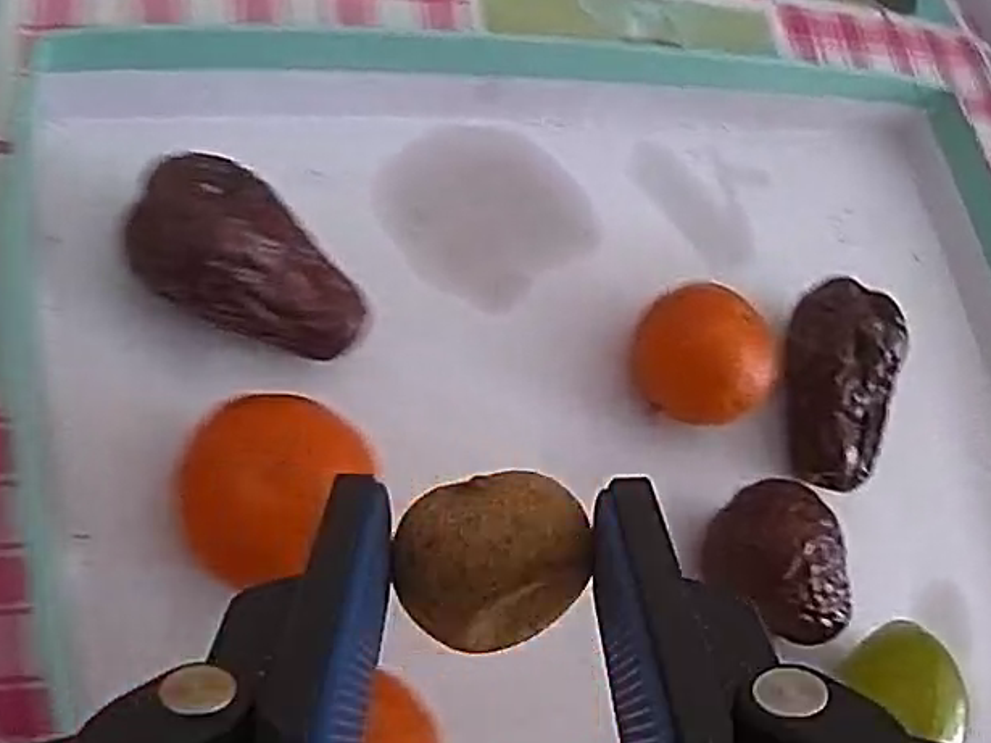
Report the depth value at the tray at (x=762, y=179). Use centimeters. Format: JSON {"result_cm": 29.9}
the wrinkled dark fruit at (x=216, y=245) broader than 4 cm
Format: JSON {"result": false}
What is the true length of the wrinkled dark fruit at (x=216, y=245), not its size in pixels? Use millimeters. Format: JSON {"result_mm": 55}
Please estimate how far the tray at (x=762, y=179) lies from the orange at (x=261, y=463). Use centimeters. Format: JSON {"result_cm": 19.1}
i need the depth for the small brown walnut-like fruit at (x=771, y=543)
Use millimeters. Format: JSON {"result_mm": 207}
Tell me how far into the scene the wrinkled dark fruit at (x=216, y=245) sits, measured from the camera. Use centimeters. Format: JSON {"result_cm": 18.9}
